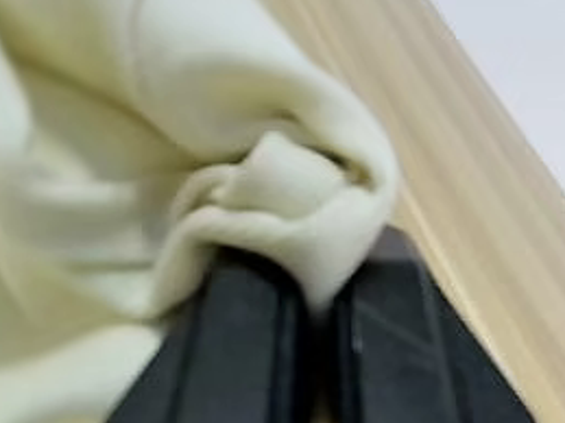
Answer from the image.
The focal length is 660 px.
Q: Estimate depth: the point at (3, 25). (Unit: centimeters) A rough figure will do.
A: Looks like 9 cm.
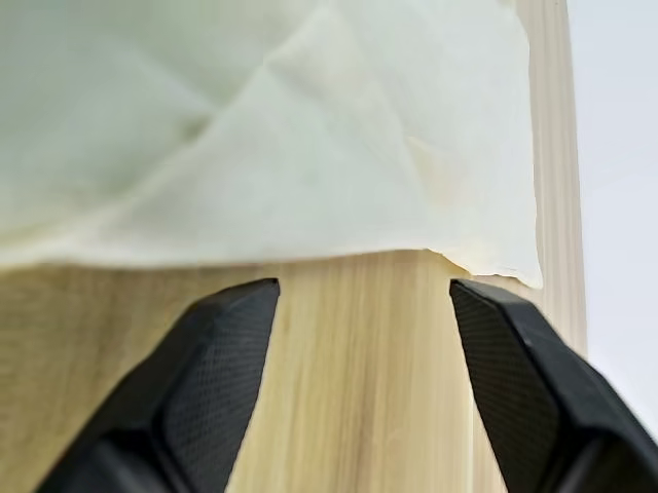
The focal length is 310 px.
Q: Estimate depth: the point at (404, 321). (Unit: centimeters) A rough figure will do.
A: Looks like 17 cm.
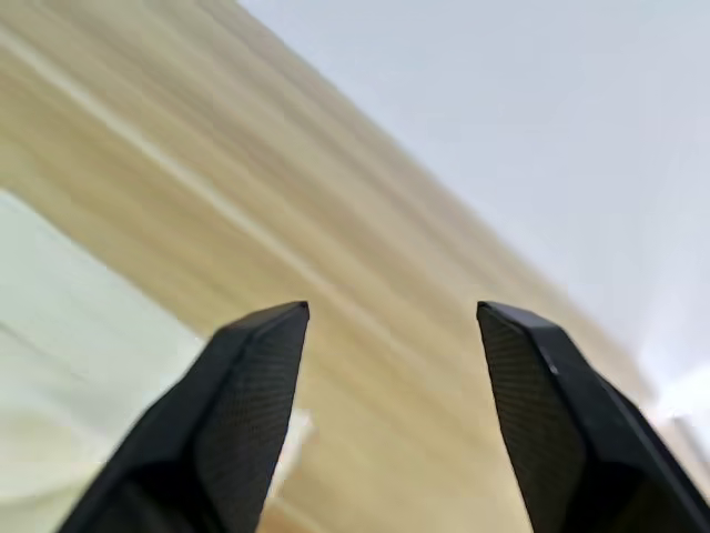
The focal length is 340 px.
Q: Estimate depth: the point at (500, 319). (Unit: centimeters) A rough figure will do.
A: Looks like 8 cm.
